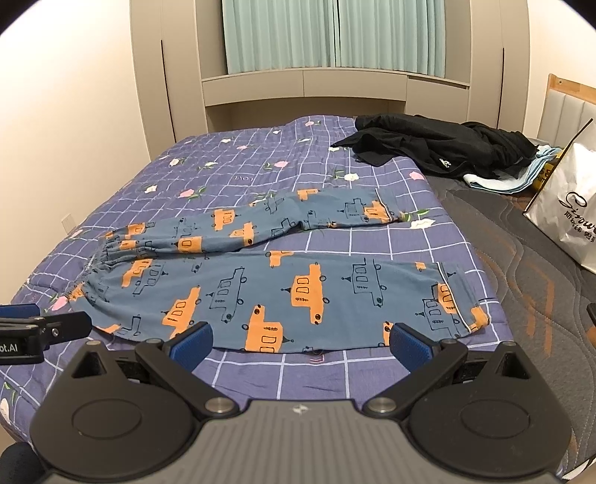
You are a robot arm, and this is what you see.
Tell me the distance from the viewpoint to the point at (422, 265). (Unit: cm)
Looks like 38.8cm.

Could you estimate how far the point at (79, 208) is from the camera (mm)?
Depth: 1199mm.

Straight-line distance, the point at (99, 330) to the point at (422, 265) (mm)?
Around 496mm.

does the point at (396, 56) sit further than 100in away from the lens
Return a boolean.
false

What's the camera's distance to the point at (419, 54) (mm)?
Somewhere near 1568mm.

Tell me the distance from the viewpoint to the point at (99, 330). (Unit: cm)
32.2cm or so.

